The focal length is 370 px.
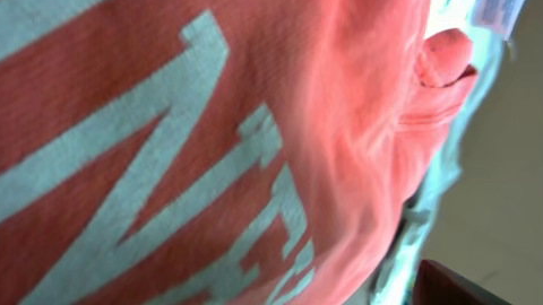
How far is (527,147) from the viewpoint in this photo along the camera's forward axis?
66.3cm

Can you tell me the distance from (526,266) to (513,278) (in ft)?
0.116

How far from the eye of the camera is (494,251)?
71.5 centimetres

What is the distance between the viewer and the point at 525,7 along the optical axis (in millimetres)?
637

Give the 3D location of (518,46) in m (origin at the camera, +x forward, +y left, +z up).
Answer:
(0.649, -0.424, 0.182)

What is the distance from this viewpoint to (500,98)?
67.1 cm

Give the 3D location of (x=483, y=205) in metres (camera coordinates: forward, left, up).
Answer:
(0.711, -0.397, -0.098)

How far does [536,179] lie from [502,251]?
149mm

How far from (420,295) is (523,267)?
0.752 metres

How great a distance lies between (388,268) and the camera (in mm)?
532

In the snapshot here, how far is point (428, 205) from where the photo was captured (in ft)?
1.871

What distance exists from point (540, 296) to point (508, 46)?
17.71 inches

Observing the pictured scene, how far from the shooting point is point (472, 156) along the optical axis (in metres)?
0.706

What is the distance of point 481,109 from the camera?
0.687 meters

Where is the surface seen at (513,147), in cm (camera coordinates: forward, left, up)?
(67.2, -42.7, 0.9)

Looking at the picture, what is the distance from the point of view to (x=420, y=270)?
0.315 ft
